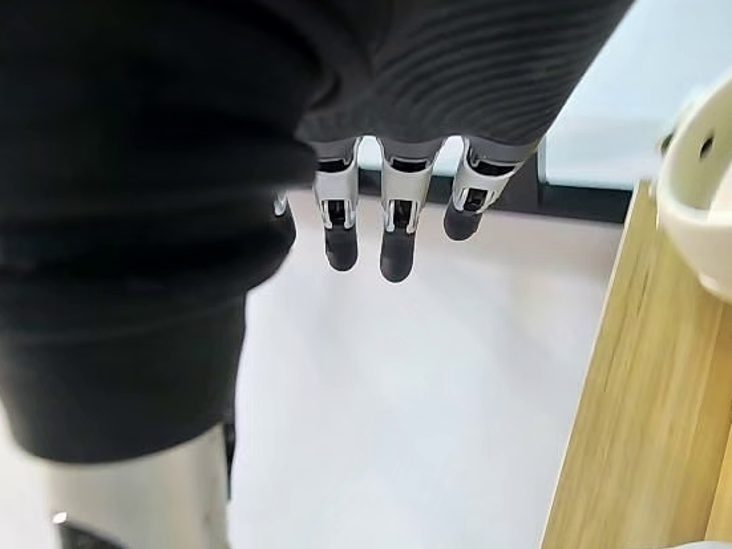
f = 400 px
Input: Next: depth of pixel (194, 535) minus depth of pixel (106, 13). Roughly is fine. Write numbers in words.
Output: twenty-nine millimetres
Input: Determine the distance from pixel (409, 411) to pixel (194, 535). Roughly is fine. Write numbers in words.
Output: three hundred thirty-six millimetres
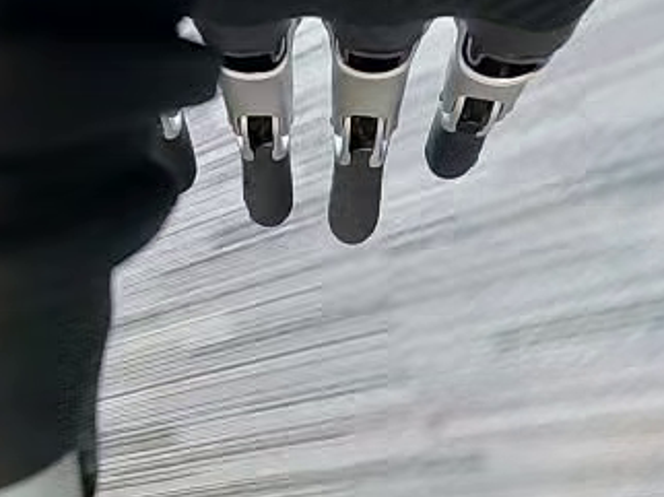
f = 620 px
Input: Next: depth of pixel (143, 291) minus depth of pixel (467, 456). Roughly is fine. Write numbers in words.
Output: two hundred ten millimetres
Input: Determine the distance from pixel (467, 456) to pixel (656, 190). Roughly is fine. Write numbers in words.
Output: two hundred ninety-three millimetres
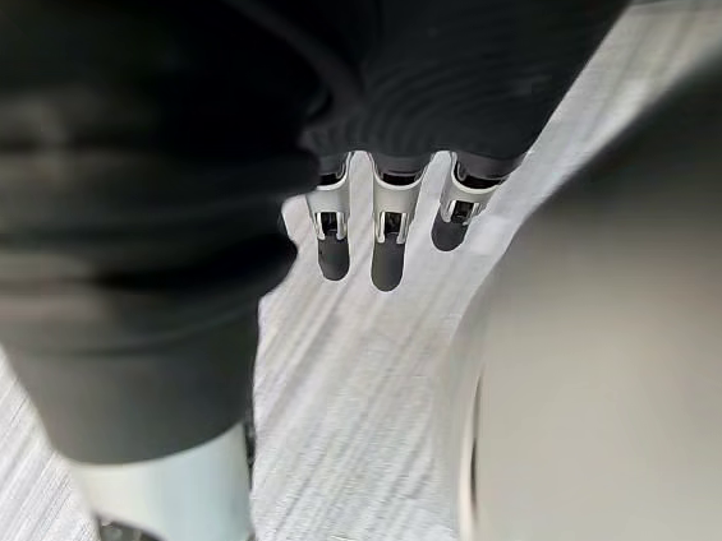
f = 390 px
Input: Next: depth of pixel (364, 496) minus depth of pixel (707, 407). Roughly is fine. Write numbers in words.
Output: four hundred eighty-four millimetres
Input: Determine the distance from pixel (707, 407) to pixel (683, 103). Roughly is fine. Write numbers in words.
Output: one hundred twenty-six millimetres
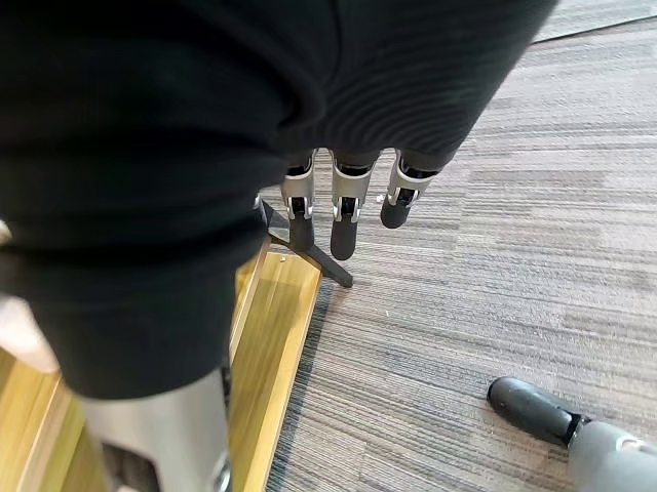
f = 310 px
Input: Next: depth of pixel (326, 451) minus depth of pixel (221, 390). Roughly is fine. Write numbers in words.
Output: five hundred twelve millimetres
Input: Determine the distance from pixel (582, 322) to pixel (504, 352). Roughly is fine. Write numbers in words.
Output: one hundred twenty-one millimetres
